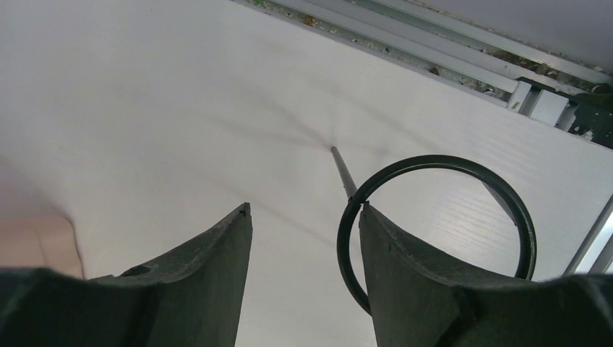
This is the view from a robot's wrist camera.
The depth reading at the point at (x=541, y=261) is 24 centimetres.
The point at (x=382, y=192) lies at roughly 26 centimetres from the camera.
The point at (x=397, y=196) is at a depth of 26 centimetres.
